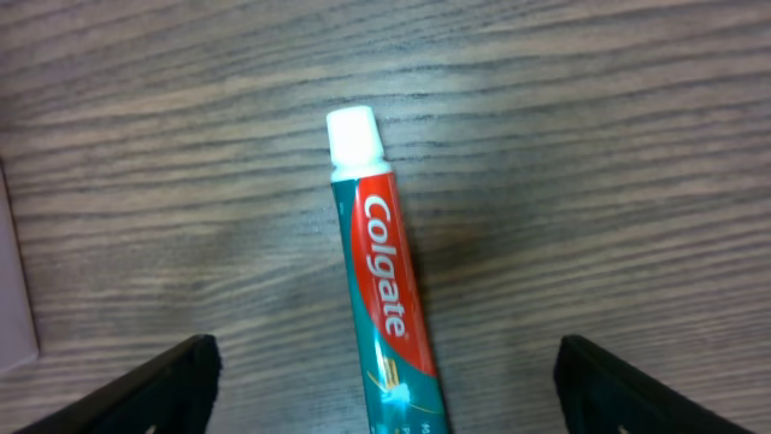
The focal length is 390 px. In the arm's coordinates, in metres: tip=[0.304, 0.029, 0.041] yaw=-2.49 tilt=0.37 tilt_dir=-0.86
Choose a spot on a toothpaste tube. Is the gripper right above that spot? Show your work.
Toothpaste tube: at (402, 396)
Spot straight below the gripper: (384, 316)
Error right in the image ≈ 0.006 m
Error up in the image ≈ -0.026 m
Image right, in the arm's axes = (cos(yaw), sin(yaw)) = (cos(-2.49), sin(-2.49)) = (-0.795, -0.606)
Image up, in the arm's axes = (-sin(yaw), cos(yaw)) = (0.606, -0.795)
Move = error right × image right + error up × image up = 0.006 × (-0.795, -0.606) + (-0.026) × (0.606, -0.795) = (-0.021, 0.017) m
Goal = tip + move = (0.304, 0.029) + (-0.021, 0.017) = (0.283, 0.046) m
Length of the move = √((-0.021)² + 0.017²) = 0.027 m
Lined up (within 0.02 m)? 0.027 ≥ 0.02, so no
